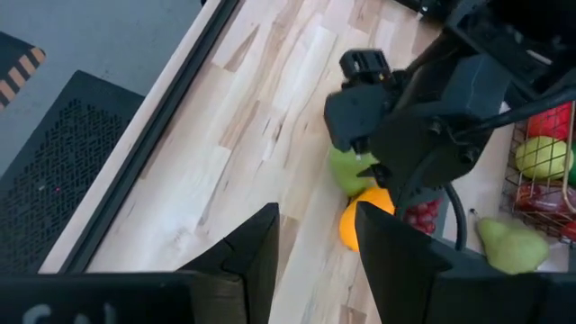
fingertips—the green pear seen at <517, 248> distance? 44.5 cm
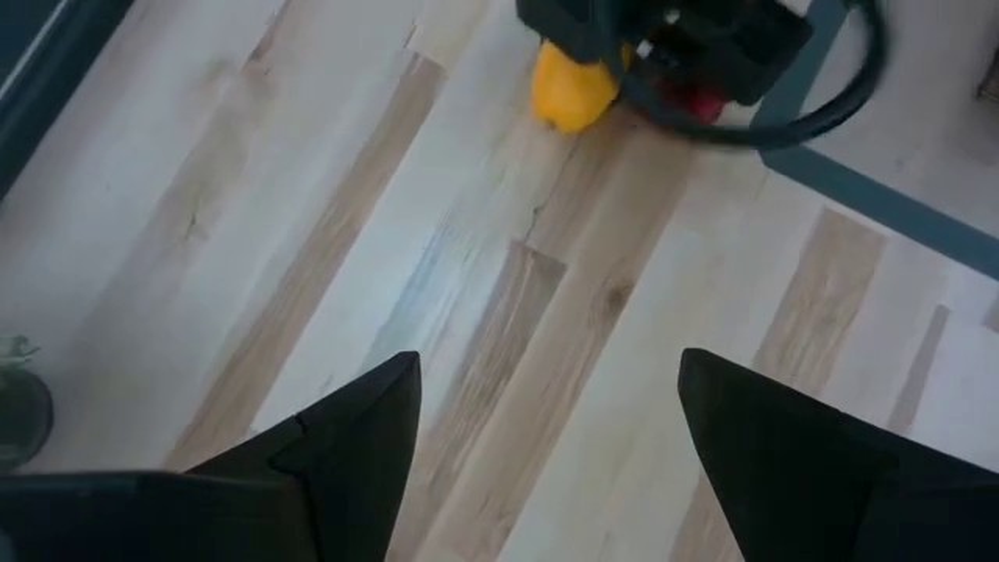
fingertips—the yellow fruit distance? 23.1 cm
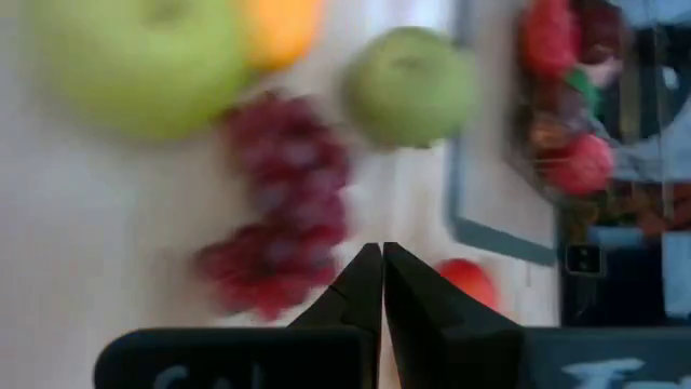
fingertips—the red fruit seen at <461, 271> distance? 17.7 cm
